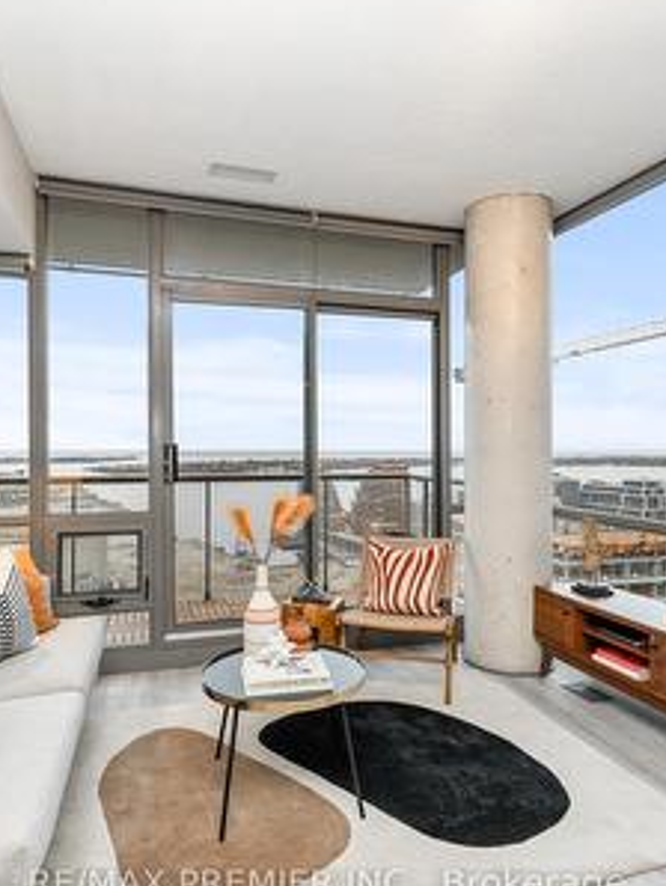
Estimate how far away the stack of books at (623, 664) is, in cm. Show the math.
Edges: (593, 651), (648, 677)
Physical size: about 29.6 cm
Apparent size = sqrt((648 - 593)^2 + (677 - 651)^2) = 61 px
Focal length: about 620 px
Distance = focal length * physical size / apparent size = 620 * 29.6 / 61 = 300.9 cm
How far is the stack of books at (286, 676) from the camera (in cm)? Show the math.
Edges: (240, 676), (330, 670)
Physical size: about 33.7 cm
Apparent size = sqrt((330 - 240)^2 + (676 - 670)^2) = 90 px
Distance = focal length * physical size / apparent size = 620 * 33.7 / 90 = 232.2 cm
